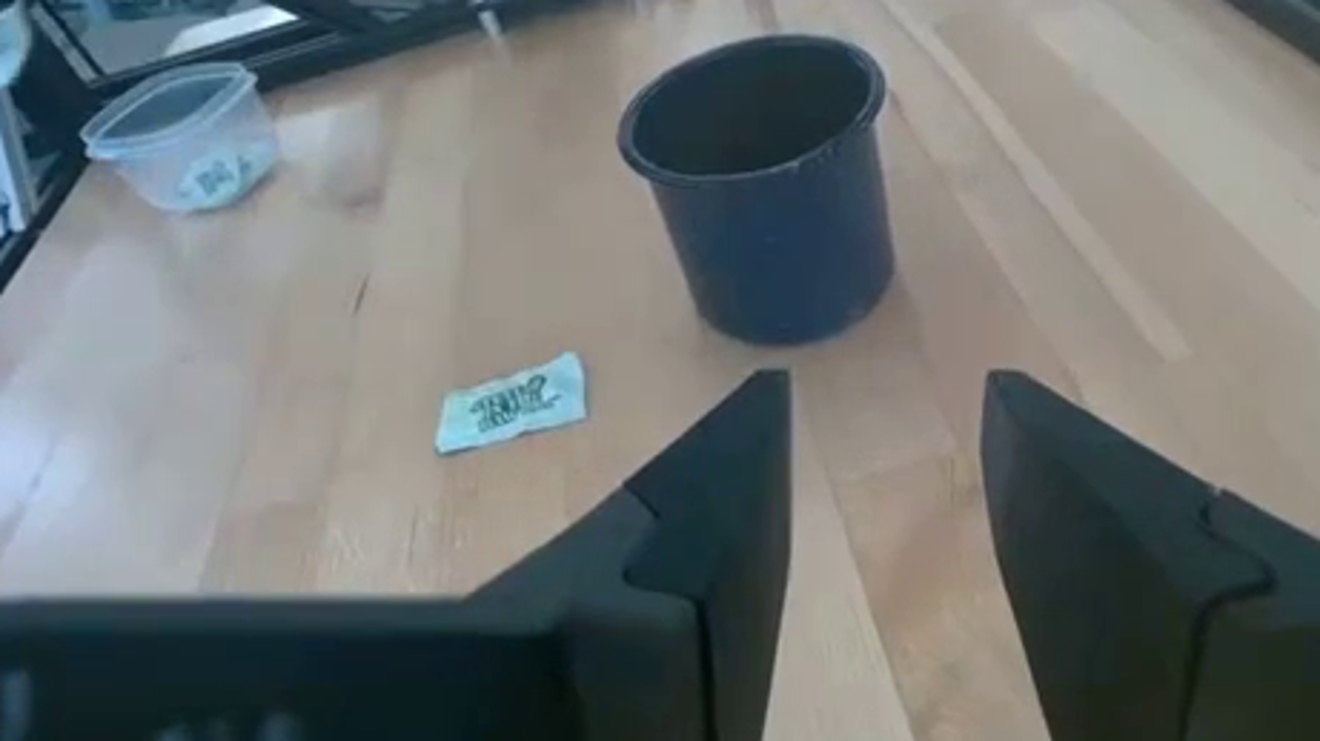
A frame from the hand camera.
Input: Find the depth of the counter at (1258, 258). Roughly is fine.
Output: 36cm
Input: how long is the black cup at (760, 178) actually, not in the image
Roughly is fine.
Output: 13cm
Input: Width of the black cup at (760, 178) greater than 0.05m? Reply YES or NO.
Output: YES
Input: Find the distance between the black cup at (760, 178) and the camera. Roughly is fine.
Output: 31cm
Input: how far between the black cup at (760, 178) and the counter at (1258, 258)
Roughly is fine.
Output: 20cm
